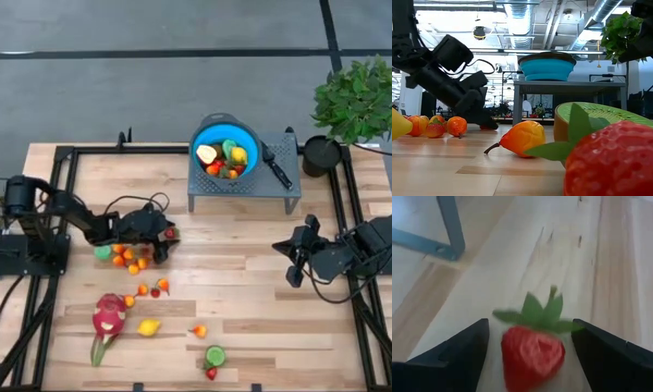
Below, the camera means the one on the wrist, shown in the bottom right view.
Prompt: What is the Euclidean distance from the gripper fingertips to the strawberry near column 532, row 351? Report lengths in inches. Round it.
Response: My estimate: 1 in.

